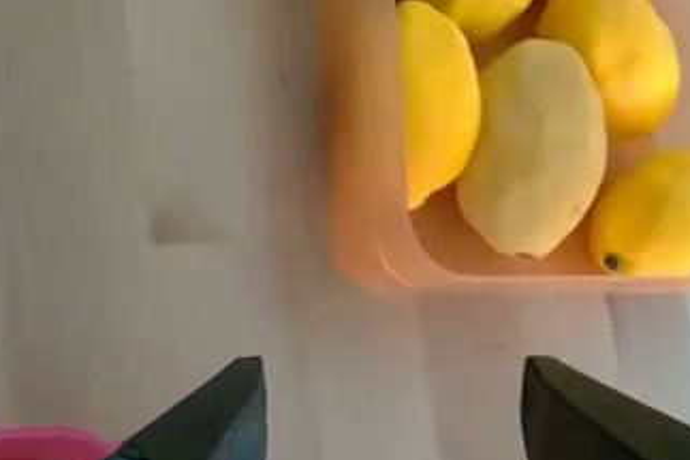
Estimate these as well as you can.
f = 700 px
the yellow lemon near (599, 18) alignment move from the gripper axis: right 0.095 m, then up 0.056 m
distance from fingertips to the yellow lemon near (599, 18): 0.223 m
